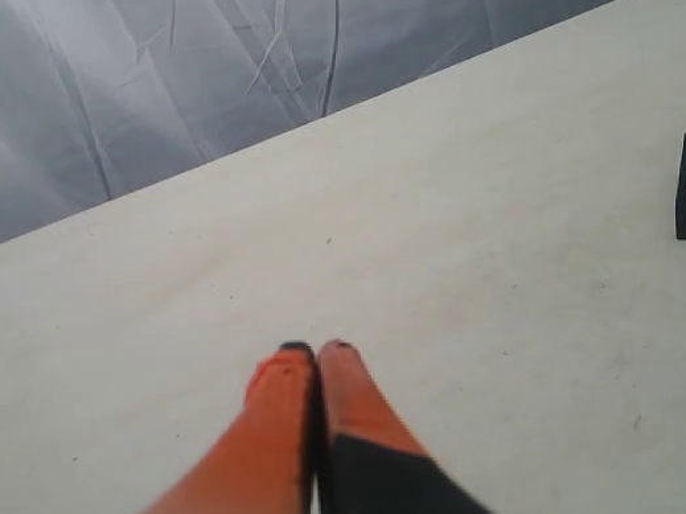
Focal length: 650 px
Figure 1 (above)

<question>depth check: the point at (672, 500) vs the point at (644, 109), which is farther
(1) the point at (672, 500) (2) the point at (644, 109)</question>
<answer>(2) the point at (644, 109)</answer>
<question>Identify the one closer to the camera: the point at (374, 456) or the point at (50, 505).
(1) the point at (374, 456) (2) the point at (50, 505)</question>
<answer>(1) the point at (374, 456)</answer>
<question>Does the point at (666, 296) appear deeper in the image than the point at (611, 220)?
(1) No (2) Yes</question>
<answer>(1) No</answer>
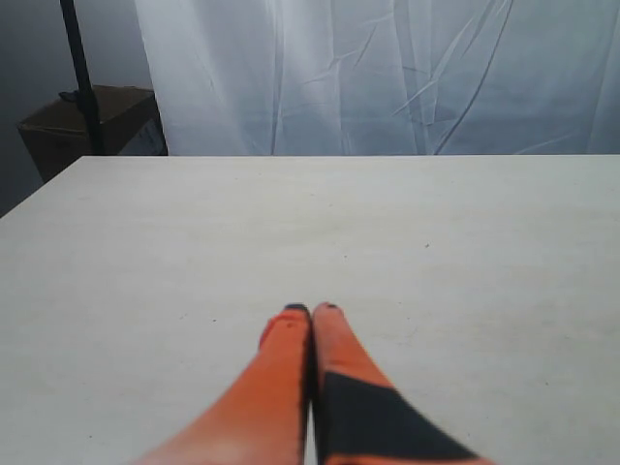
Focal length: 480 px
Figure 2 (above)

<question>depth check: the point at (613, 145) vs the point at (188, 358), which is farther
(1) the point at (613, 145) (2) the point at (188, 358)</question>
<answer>(1) the point at (613, 145)</answer>
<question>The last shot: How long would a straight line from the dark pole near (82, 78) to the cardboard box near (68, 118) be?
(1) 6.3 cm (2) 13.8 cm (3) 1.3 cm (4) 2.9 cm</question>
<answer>(2) 13.8 cm</answer>
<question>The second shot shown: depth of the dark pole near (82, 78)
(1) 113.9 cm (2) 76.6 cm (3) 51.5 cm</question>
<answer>(2) 76.6 cm</answer>
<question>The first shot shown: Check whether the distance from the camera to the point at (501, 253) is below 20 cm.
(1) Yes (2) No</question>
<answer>(2) No</answer>
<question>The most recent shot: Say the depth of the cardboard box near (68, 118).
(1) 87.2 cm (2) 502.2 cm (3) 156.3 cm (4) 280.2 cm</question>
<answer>(1) 87.2 cm</answer>
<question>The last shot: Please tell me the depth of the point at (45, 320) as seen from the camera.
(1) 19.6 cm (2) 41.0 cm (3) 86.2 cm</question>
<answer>(2) 41.0 cm</answer>
